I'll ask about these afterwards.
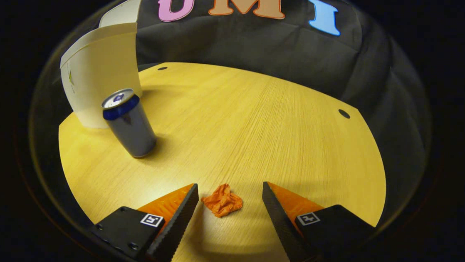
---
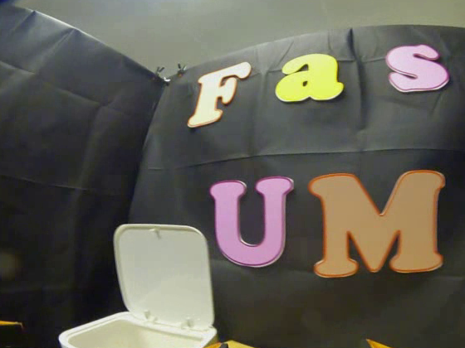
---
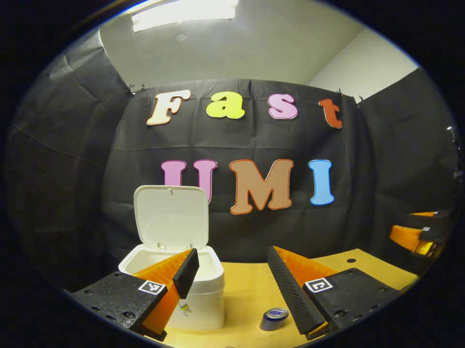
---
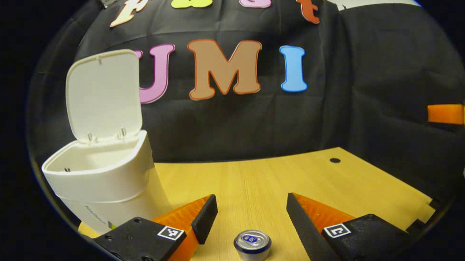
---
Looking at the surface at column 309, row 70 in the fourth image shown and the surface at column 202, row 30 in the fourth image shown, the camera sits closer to the surface at column 202, row 30 in the fourth image shown.
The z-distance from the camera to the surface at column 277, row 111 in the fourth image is 0.701 m.
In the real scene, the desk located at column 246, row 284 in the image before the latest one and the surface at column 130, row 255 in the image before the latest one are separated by 0.465 m, point to point.
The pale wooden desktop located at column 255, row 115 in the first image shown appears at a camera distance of 0.294 m.
